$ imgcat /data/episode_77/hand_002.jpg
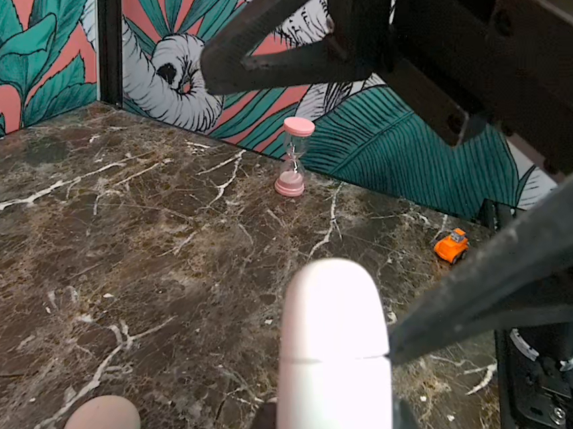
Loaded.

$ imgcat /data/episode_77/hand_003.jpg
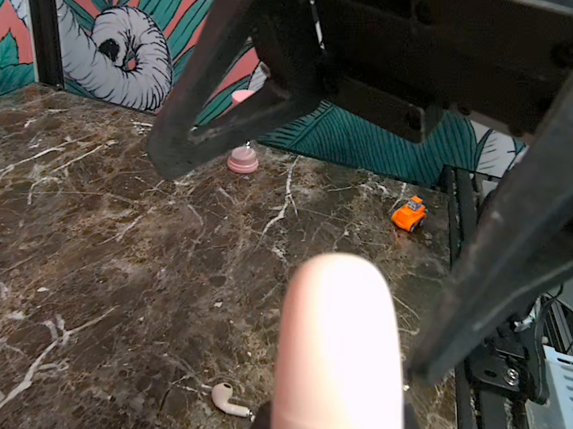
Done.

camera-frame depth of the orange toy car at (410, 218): 23 inches
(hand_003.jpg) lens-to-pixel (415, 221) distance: 23 inches
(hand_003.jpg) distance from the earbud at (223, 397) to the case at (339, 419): 13 inches
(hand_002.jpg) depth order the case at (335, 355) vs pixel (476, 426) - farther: pixel (476, 426)
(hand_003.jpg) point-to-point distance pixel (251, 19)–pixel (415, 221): 18 inches
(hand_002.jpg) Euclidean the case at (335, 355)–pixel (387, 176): 29 inches
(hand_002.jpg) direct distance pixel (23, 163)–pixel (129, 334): 13 inches
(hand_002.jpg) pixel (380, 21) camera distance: 7 inches
